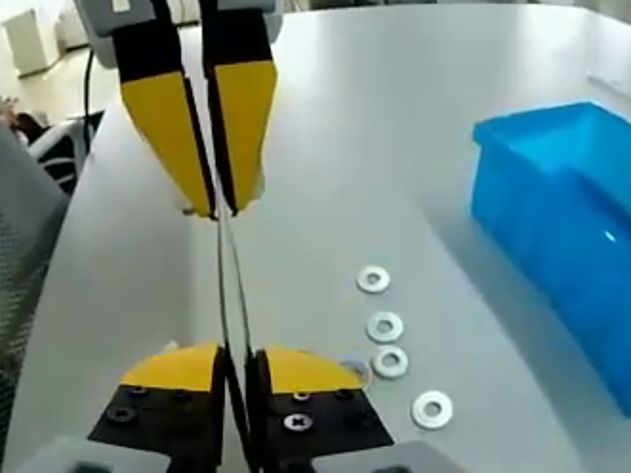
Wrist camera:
Query: Need depth of the spot at (206, 21) from the camera.
Result: 117 millimeters
Query: From where the camera is, is the spot at (376, 231) the more distant one compared to the spot at (321, 164)?
Result: nope
Query: Quick one: depth of the spot at (344, 332)?
Result: 168 millimeters
Query: Of the spot at (140, 6) and the spot at (157, 218), which is a longer way from the camera?
Result: the spot at (157, 218)
Query: how far the spot at (344, 332) from the spot at (206, 21)
Result: 132 millimeters
Query: Would you say the spot at (311, 33) lies more than 700 millimeters from where the camera is?
Result: nope
